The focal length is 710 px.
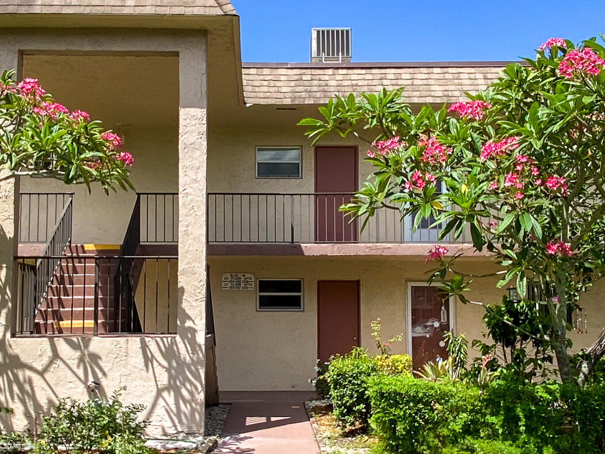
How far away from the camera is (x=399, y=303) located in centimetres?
1480

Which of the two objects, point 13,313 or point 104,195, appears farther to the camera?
point 104,195

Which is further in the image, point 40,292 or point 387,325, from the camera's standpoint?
point 387,325

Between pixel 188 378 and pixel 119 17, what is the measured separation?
4668mm

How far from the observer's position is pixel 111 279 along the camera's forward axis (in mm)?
10389

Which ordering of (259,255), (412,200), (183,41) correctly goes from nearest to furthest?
(412,200)
(183,41)
(259,255)

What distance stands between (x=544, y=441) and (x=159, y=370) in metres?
4.61

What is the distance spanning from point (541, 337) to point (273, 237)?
653 cm

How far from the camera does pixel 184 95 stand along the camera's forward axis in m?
9.52

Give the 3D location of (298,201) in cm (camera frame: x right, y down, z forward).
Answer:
(-9, -53, 1485)

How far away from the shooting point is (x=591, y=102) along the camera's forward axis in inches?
273

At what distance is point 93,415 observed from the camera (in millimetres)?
8034

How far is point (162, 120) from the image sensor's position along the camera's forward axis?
14.2 meters

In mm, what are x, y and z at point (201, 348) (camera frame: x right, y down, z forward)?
(-1288, 1540, 8979)

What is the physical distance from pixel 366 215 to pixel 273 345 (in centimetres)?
684

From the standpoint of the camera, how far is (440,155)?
7875 mm

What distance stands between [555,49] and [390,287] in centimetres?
793

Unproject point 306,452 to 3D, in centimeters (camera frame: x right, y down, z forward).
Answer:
(4, 283, 889)

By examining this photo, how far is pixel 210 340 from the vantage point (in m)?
11.4

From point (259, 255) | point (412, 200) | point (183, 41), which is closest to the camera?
point (412, 200)

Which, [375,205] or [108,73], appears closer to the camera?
[375,205]

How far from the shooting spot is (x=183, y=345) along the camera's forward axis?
8970 mm

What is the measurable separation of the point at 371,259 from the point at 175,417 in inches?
260
